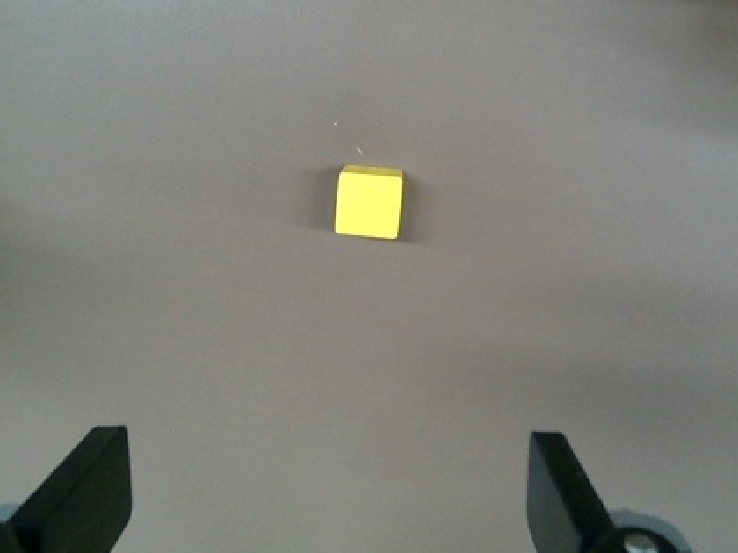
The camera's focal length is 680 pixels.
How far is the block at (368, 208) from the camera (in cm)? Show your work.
Actual size ≈ 5.4 cm
Edge pixels: (366, 235), (372, 167)
Size in the image = √((372 − 366)² + (235 − 167)²) = 68 px
Depth = focal length × actual size ÷ size in the image = 680 × 5.4 ÷ 68 = 54.0 cm
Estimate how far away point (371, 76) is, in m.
0.558
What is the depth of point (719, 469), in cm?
60.7
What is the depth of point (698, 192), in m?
0.565
